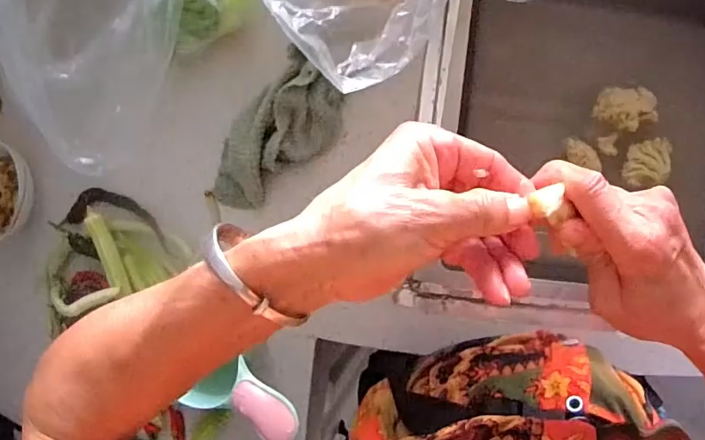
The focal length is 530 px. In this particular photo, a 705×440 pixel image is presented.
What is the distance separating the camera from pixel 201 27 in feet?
1.541

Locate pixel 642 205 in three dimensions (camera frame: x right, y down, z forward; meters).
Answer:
(0.140, -0.004, 0.231)

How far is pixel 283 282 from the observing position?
0.228 m

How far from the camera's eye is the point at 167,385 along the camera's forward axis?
24.8 cm

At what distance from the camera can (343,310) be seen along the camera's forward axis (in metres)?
0.502

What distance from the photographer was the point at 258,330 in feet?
0.803

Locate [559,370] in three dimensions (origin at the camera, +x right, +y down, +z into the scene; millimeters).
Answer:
(156, 121, 380)

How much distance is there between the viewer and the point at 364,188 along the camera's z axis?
221mm

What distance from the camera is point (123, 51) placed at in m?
0.468

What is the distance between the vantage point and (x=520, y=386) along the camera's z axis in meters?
0.375

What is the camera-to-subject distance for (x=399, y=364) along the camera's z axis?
1.473 ft
